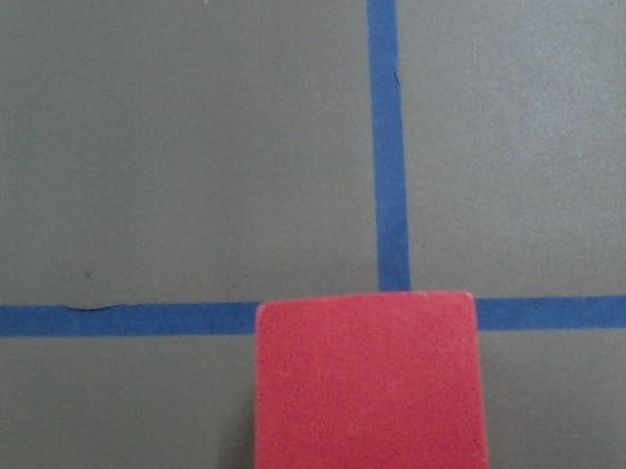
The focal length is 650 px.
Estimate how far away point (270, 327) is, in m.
0.152
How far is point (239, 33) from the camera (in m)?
0.227
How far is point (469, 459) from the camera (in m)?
0.141
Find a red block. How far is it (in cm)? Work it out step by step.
Pixel: (370, 432)
Edge pixels: (256, 416), (482, 403)
Apparent size = √((482 - 256)² + (416 - 403)²) = 226 px
Real size ≈ 5.0 cm
Distance from the camera = focal length · real size / apparent size = 650 · 5.0 / 226 = 14.4 cm
